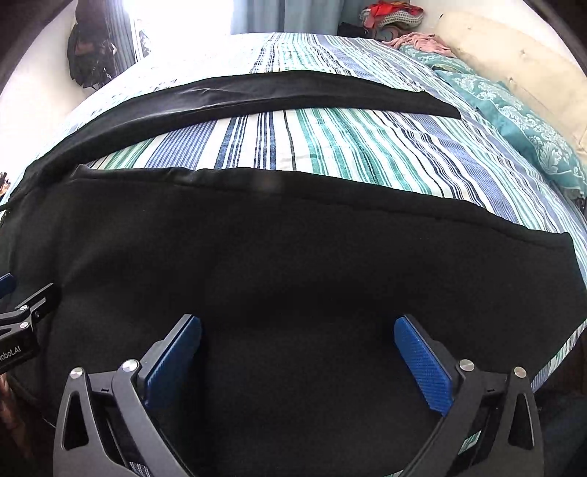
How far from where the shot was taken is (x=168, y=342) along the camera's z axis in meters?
0.075

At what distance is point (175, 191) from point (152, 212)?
0.067 feet

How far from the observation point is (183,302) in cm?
10.2

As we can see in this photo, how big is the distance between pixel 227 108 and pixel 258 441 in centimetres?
28.0

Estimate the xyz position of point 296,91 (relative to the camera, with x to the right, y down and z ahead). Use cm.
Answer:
(0.1, -21.3, 24.6)

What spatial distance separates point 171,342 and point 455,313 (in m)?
0.140

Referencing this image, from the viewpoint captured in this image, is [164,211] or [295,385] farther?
[164,211]

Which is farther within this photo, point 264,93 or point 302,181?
point 264,93

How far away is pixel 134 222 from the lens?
0.115 m

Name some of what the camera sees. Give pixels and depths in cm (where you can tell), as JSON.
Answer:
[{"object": "dark bag", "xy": [87, 55]}, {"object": "striped bedsheet", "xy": [330, 146], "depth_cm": 17.9}]

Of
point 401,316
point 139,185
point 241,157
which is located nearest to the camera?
point 401,316

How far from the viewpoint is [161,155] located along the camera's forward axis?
15.9 centimetres

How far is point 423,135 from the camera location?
0.739ft

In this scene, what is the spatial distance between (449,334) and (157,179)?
20.5 centimetres

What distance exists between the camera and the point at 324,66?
0.429 metres

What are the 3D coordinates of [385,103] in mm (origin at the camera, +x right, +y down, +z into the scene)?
(133, -222, 266)

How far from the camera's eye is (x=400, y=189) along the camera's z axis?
0.147m

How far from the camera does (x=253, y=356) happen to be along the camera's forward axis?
9.3 cm
